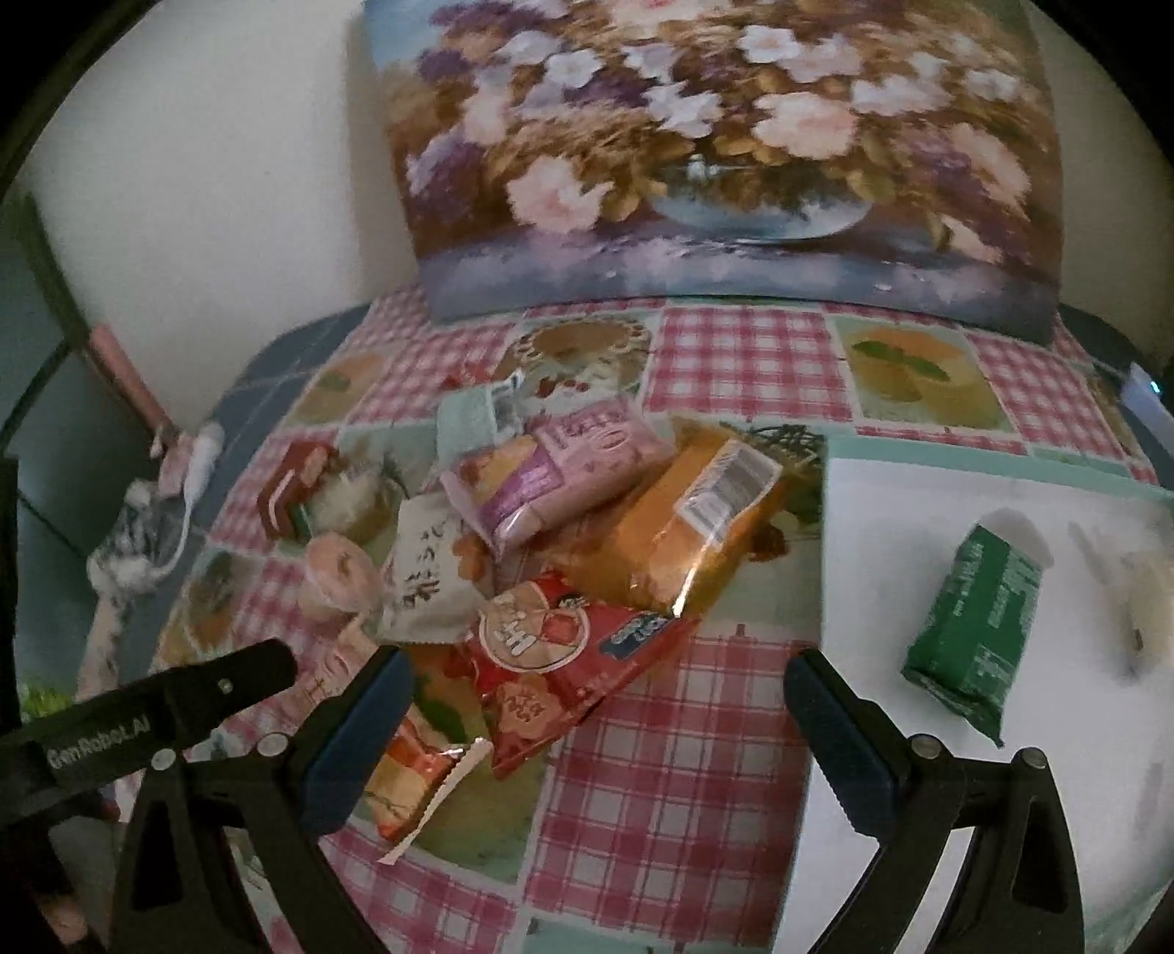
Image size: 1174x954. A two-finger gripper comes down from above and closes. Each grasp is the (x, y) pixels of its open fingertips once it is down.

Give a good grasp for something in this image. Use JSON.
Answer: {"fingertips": [[607, 509], [728, 663]]}

